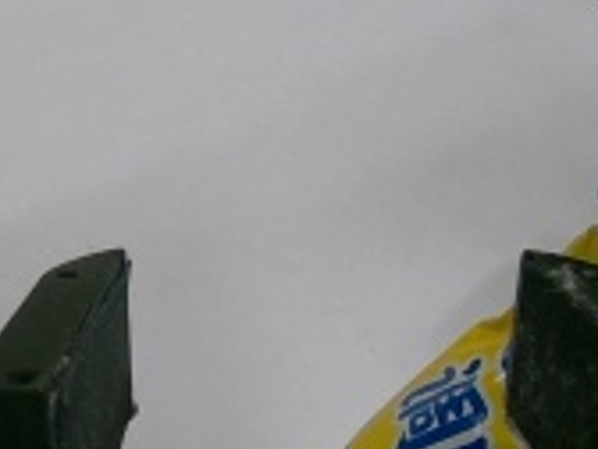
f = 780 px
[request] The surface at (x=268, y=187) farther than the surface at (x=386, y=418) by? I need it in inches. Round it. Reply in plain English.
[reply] The surface at (x=268, y=187) is 7 in farther back.
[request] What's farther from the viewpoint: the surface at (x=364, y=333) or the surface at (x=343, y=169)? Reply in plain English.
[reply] The surface at (x=343, y=169) is the more distant one.
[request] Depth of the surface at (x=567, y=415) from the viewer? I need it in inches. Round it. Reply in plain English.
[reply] The surface at (x=567, y=415) sits about 4 in away.
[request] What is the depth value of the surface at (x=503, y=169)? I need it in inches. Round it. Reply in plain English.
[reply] Estimated at 16 in.
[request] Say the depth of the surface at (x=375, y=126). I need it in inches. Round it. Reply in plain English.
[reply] It's roughly 15 in from the lens.
